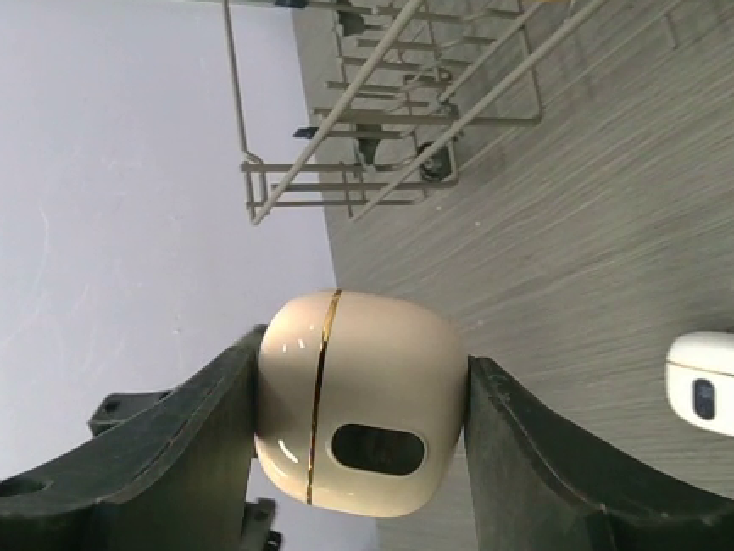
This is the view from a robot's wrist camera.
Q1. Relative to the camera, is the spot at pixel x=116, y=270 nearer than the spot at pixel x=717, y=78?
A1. no

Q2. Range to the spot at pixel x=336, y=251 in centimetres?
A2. 73.8

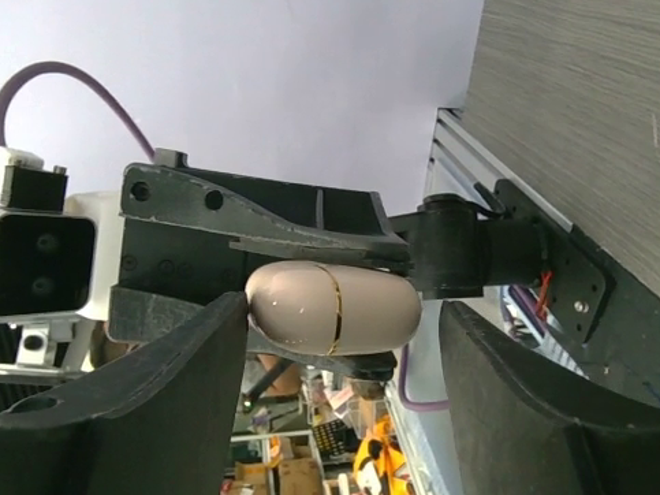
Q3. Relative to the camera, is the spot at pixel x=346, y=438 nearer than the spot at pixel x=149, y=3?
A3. no

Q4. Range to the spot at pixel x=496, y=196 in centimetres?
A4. 56.4

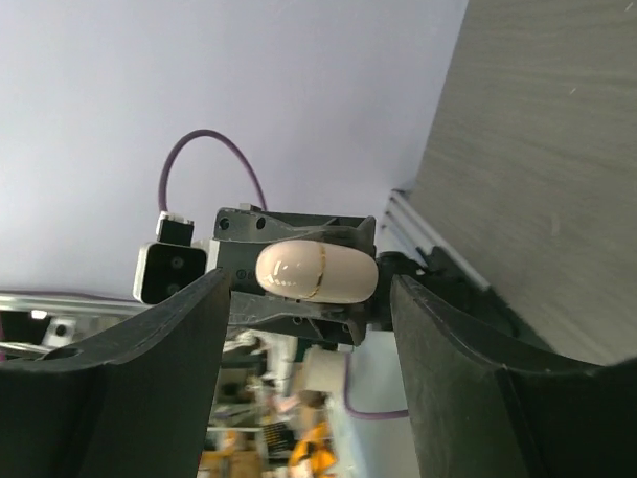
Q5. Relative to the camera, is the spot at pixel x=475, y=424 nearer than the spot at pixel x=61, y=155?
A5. yes

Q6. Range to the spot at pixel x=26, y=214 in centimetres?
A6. 67.8

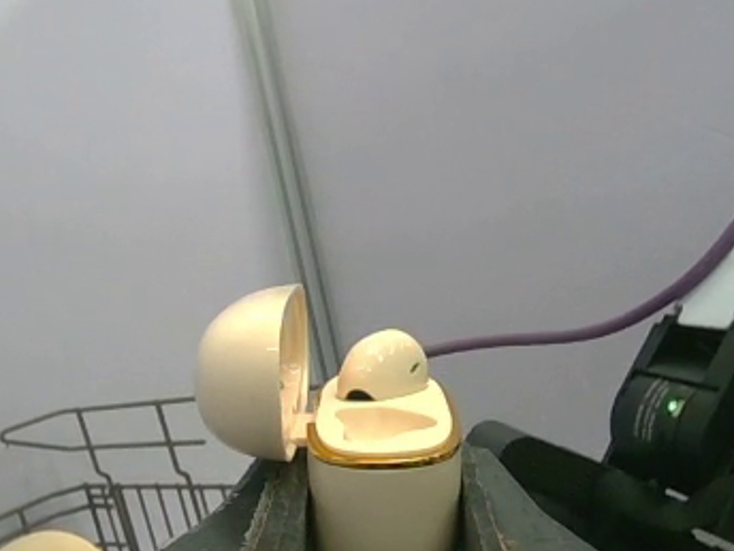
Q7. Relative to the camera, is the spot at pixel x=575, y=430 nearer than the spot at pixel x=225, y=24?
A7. yes

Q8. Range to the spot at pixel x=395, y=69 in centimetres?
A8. 95.2

